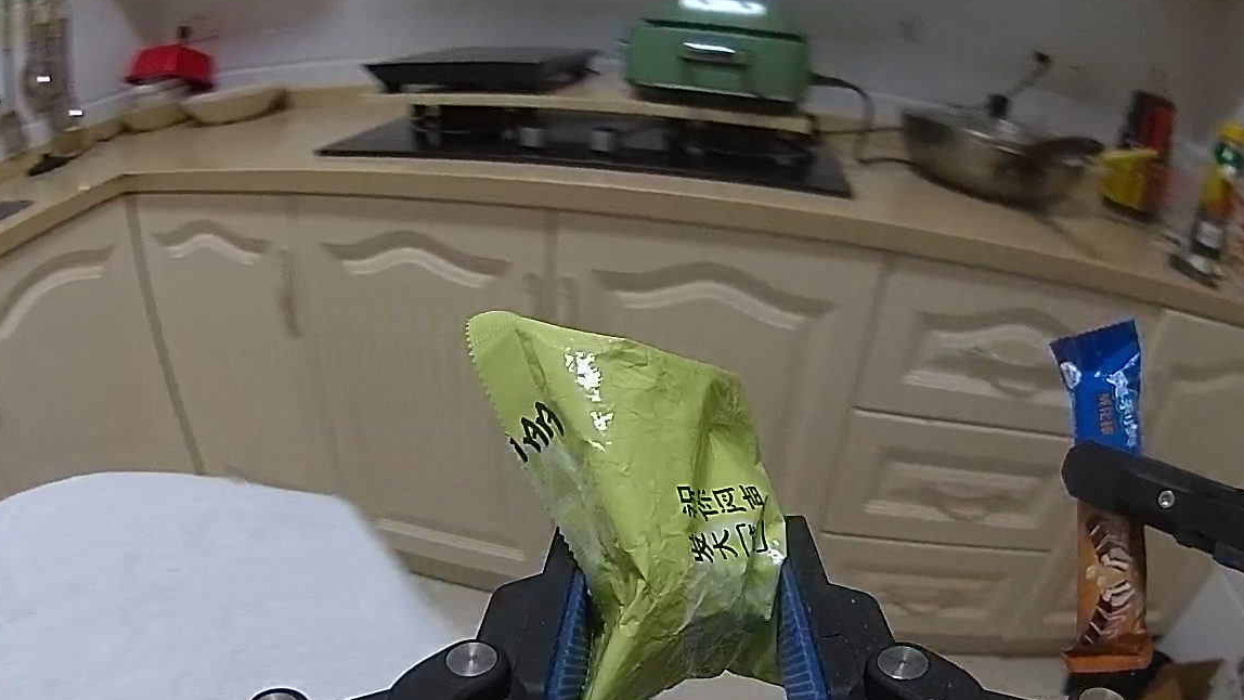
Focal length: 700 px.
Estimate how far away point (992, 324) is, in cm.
86.1
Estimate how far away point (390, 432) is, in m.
1.076
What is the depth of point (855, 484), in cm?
101.3
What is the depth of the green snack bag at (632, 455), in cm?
10.3
